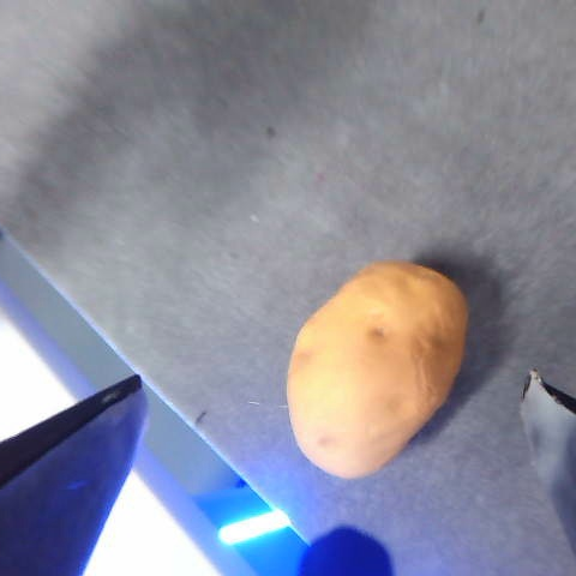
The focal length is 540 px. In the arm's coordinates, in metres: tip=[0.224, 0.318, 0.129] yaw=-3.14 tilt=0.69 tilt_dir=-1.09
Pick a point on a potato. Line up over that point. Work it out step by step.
Potato: at (377, 366)
Going straight down, the gripper lands at: (400, 397)
Gap right in the picture ≈ -0.007 m
Gap up in the picture ≈ 0.011 m
Picture right, in the arm's axes = (cos(yaw), sin(yaw)) = (cos(-3.14), sin(-3.14)) = (-1.000, -0.002)
Picture up, in the arm's axes = (-sin(yaw), cos(yaw)) = (0.002, -1.000)
Move = gap right × picture right + gap up × picture up = -0.007 × (-1.000, -0.002) + 0.011 × (0.002, -1.000) = (0.007, -0.011) m
Target = tip + move = (0.224, 0.318) + (0.007, -0.011) = (0.231, 0.307) m
Length of the move = √(0.007² + (-0.011)²) = 0.013 m
Already lined up (within 0.02 m)? 0.013 < 0.02, so yes
